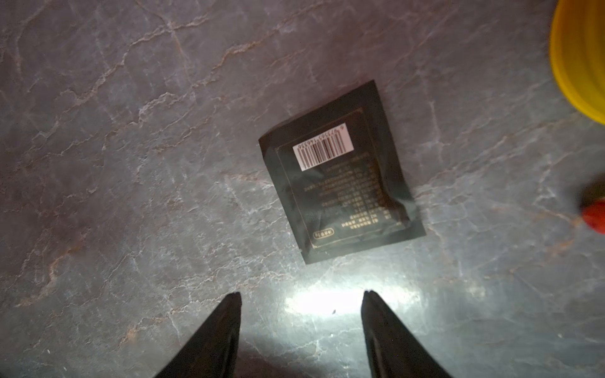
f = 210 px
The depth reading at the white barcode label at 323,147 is 5 in.
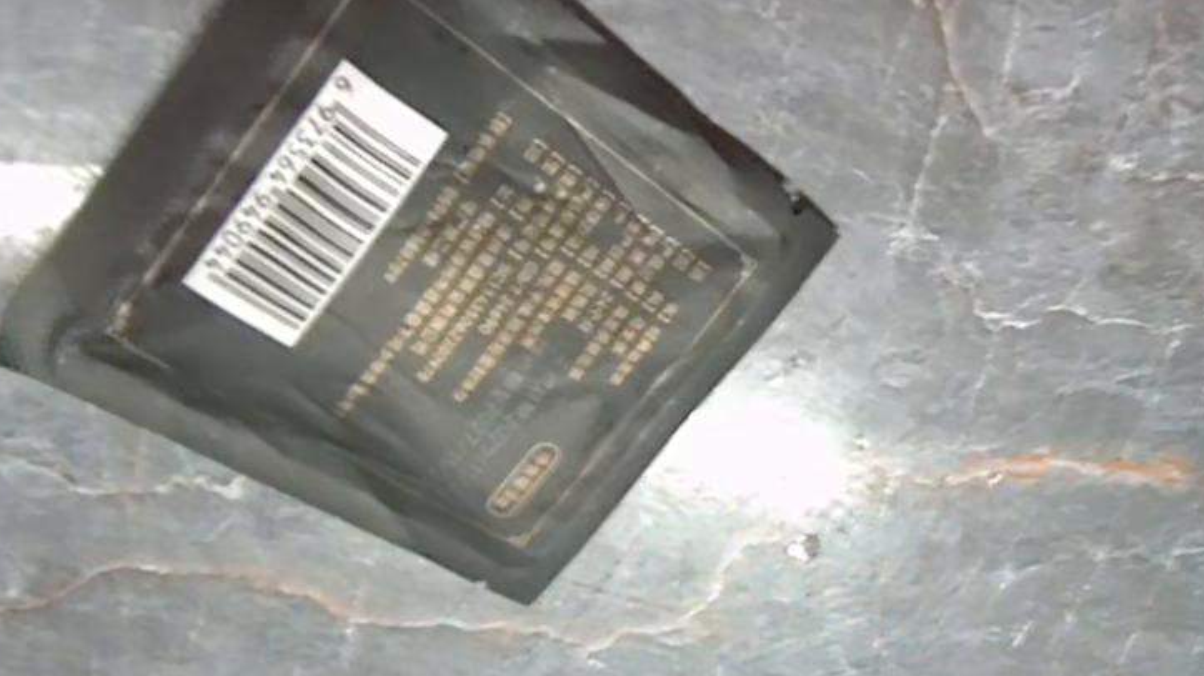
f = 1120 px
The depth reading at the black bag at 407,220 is 6 in.
